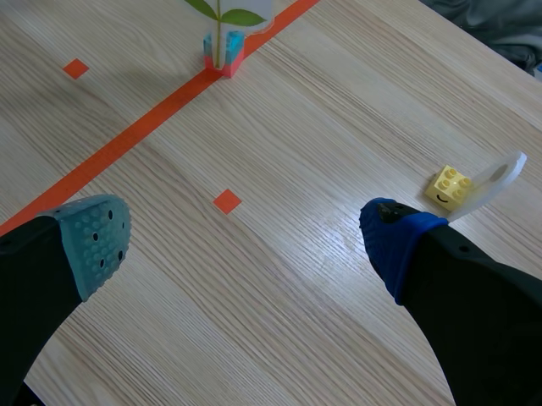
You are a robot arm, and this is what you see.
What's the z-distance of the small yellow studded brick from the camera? Its depth is about 0.341 m.
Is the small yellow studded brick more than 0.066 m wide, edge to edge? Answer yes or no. No
